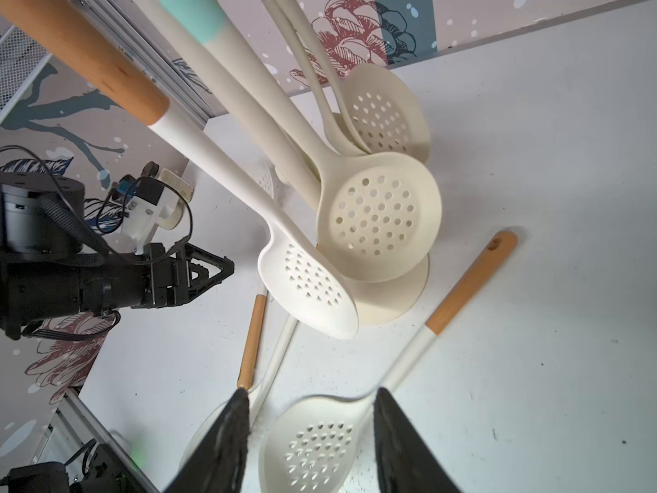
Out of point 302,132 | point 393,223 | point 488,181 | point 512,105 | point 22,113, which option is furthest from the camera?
point 22,113

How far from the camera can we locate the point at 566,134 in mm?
332

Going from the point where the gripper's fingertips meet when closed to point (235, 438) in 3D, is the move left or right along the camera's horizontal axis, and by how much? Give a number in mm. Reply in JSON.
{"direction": "left", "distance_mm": 20}

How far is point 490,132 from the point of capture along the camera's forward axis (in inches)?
14.68

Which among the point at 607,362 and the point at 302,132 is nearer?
the point at 302,132

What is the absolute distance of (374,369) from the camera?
32.5 centimetres

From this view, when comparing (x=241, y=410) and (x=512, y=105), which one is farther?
(x=512, y=105)

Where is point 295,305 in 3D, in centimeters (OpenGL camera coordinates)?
(-3.4, -5.4, -27.2)

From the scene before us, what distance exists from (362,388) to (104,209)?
0.683m

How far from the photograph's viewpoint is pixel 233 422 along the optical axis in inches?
3.04

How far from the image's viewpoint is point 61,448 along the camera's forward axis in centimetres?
51.1

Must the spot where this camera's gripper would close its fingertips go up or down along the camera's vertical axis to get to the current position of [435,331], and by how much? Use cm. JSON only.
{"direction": "down", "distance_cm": 3.3}

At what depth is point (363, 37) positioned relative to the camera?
20.40 inches

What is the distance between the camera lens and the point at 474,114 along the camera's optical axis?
39.3 cm

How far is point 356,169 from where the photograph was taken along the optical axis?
0.704 ft

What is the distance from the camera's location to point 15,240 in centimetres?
20.0

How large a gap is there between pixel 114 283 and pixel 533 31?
0.609 meters

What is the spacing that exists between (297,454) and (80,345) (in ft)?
2.002

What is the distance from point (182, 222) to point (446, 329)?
1.909 ft

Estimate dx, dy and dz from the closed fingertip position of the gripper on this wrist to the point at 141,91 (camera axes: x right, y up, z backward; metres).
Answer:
(-0.068, 0.107, -0.008)

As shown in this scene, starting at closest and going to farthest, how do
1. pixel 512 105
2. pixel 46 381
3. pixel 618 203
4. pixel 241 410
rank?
1. pixel 241 410
2. pixel 618 203
3. pixel 512 105
4. pixel 46 381

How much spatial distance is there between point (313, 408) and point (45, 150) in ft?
2.281

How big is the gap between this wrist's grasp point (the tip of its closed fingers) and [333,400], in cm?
25.8

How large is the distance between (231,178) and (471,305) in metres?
0.275

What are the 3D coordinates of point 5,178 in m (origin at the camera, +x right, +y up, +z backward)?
(-0.260, 0.050, -0.201)

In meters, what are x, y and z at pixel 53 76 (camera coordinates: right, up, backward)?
(-0.564, 0.324, -0.518)

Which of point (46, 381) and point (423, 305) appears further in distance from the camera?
point (46, 381)
